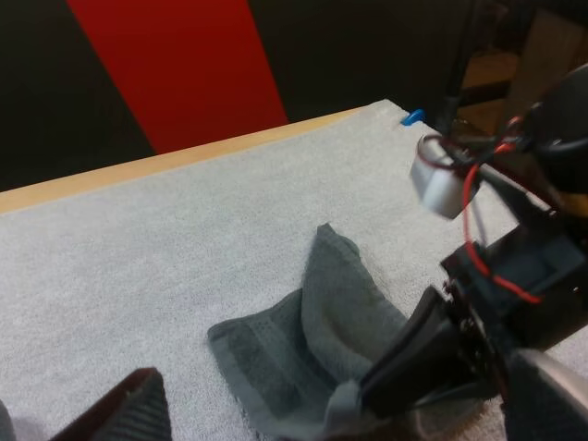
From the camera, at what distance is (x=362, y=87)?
52.52 inches

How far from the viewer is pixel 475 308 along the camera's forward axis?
0.275m

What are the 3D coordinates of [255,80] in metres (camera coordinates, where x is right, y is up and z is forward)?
(-0.078, 0.285, 1.162)

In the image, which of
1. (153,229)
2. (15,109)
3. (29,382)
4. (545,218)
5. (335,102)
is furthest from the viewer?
(335,102)

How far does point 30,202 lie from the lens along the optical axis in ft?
2.075

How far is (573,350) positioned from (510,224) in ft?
0.621

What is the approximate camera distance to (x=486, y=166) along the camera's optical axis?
26.9 cm

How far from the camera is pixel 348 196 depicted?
0.693 m

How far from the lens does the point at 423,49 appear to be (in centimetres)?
137.1

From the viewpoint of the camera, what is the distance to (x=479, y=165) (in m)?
0.271

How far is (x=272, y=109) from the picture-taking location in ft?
4.027

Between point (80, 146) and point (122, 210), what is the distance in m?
0.463

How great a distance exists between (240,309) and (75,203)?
9.49 inches

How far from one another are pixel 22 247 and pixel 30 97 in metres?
0.452

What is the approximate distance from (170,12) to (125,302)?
0.627 metres

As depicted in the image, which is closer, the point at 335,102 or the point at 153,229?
the point at 153,229

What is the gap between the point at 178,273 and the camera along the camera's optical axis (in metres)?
0.568

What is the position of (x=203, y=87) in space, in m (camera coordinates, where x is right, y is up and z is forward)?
(-0.175, 0.258, 1.106)

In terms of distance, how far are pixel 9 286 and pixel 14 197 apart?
0.454ft

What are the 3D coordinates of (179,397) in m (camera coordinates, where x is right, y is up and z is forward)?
(-0.092, -0.143, 0.458)

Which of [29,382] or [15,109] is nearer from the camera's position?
[29,382]

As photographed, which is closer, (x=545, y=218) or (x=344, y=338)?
(x=545, y=218)

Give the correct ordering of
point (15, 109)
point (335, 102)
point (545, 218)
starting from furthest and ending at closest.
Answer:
1. point (335, 102)
2. point (15, 109)
3. point (545, 218)
